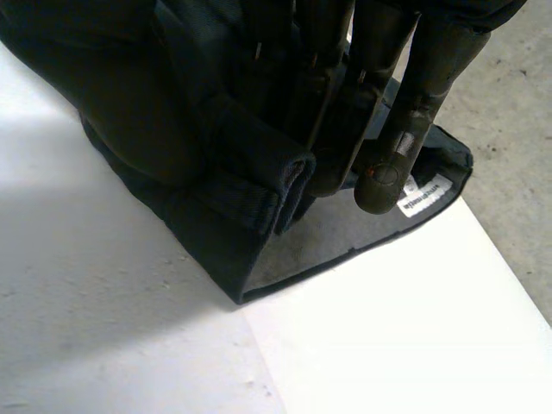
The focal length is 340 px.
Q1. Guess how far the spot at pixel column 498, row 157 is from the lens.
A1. Around 52.8 centimeters.

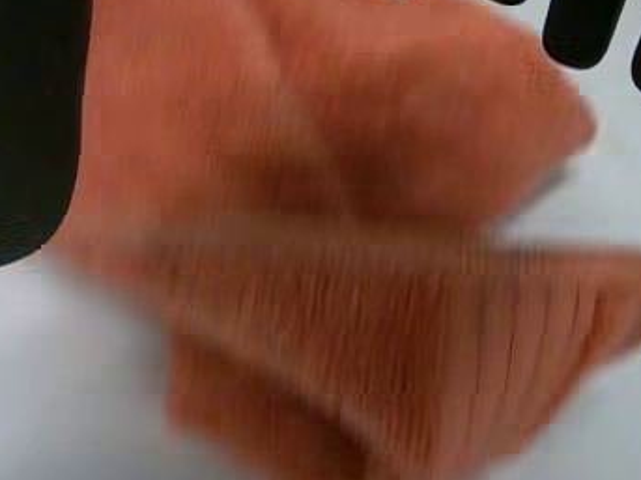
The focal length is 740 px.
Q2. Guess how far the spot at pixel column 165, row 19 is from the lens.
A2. Around 27.4 centimeters.

